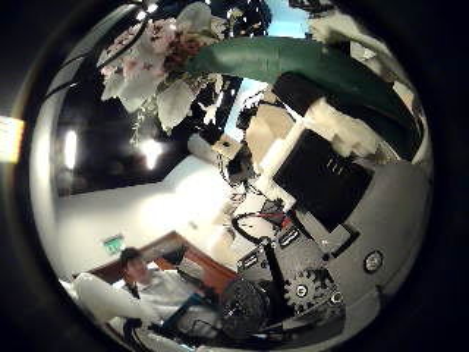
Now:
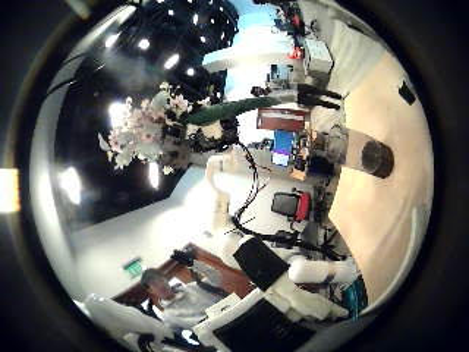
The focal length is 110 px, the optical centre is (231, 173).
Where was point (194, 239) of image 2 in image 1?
[178, 228]
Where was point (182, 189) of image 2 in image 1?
[175, 177]
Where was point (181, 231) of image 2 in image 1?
[167, 217]
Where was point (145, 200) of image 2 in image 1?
[138, 180]
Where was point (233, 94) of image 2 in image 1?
[246, 94]
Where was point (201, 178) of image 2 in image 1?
[196, 168]
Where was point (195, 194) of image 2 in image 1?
[188, 184]
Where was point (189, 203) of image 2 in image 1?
[181, 191]
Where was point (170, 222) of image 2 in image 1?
[158, 206]
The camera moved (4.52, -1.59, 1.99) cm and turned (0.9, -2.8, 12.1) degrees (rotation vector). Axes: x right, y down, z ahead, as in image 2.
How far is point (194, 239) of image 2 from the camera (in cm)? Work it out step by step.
Same point in image 1: (178, 228)
Lens distortion: too large to triangulate
Depth by eye ~ 168.1 cm
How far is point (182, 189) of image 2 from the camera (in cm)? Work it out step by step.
Same point in image 1: (175, 177)
Lens distortion: small
With the camera's turn undone = (175, 177) rotated by (-0.9, 2.8, -12.1) degrees = (184, 189)
Parallax in x = 184 - 182 = 2 px, too small to triangulate
Depth by eye ~ 297.3 cm
